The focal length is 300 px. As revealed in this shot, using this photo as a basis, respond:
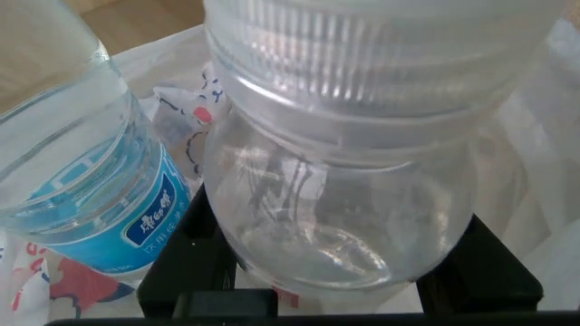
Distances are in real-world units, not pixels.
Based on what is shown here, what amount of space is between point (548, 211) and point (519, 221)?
0.068 feet

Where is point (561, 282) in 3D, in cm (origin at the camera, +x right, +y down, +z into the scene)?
(15.1, 6.7, 16.0)

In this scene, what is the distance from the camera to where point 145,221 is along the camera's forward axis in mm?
119

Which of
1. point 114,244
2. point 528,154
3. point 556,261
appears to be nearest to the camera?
point 114,244

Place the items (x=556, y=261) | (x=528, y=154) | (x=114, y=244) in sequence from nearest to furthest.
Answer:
(x=114, y=244) < (x=556, y=261) < (x=528, y=154)

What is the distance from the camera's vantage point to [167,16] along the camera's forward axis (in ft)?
1.10

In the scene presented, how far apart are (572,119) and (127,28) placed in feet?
1.36

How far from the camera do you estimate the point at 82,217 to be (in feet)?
0.32

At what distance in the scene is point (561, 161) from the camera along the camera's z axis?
19.6cm

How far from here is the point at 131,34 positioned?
0.32m

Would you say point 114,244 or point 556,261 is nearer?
point 114,244

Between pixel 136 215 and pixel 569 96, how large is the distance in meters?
0.26

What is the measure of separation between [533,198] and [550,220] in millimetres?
16

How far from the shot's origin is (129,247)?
11.8 cm

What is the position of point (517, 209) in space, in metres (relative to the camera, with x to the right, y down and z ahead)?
(0.147, 0.031, 0.185)

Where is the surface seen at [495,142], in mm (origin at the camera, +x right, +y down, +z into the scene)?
(152, -14, 212)

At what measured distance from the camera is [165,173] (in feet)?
0.41

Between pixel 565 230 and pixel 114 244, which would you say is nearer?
pixel 114 244

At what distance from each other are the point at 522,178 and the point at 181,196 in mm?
219

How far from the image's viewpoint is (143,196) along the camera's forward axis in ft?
0.38

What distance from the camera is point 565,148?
0.646 ft
